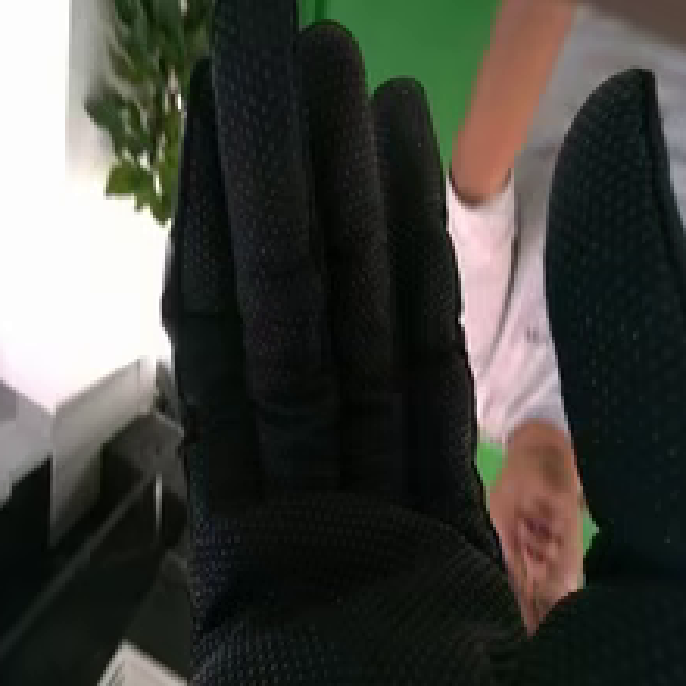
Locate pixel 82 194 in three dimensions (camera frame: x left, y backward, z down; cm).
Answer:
(165.6, -222.0, -53.0)

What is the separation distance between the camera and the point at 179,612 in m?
1.930

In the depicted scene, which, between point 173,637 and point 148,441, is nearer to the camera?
point 173,637

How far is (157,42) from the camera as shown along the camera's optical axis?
220.4 centimetres

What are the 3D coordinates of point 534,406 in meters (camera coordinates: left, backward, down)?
(-0.352, -0.644, 0.066)

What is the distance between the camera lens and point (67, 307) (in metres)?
2.280

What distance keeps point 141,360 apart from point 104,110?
1.286 meters

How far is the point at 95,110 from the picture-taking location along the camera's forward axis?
218.1 cm

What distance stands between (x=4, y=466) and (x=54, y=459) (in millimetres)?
272

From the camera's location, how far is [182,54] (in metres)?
2.307

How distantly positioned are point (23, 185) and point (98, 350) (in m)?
0.772

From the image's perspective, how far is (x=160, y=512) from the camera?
256.6 cm

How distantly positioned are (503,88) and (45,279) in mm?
2688

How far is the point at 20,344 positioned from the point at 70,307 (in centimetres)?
31.9

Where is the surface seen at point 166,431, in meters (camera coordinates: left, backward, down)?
(1.567, -3.122, 0.445)

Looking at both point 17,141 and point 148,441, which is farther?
point 148,441

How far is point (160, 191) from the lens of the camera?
2508 mm

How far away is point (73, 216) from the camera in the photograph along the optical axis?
7.202 ft

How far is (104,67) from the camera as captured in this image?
218.2 centimetres

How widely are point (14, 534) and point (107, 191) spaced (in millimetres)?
1342
